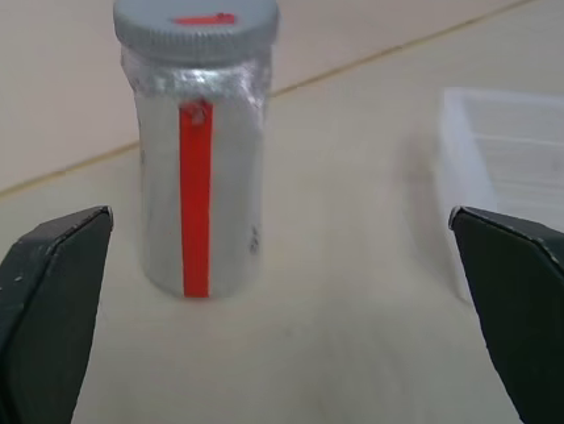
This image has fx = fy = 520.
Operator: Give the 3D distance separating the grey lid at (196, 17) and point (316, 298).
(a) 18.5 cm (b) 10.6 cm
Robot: b
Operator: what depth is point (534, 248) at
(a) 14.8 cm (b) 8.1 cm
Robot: b
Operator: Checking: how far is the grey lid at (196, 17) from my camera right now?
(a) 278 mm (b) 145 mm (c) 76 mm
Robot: b
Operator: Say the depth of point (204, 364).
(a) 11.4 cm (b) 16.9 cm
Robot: b
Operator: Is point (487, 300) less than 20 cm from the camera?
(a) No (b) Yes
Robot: b
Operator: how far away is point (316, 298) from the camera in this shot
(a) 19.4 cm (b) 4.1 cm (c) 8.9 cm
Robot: a
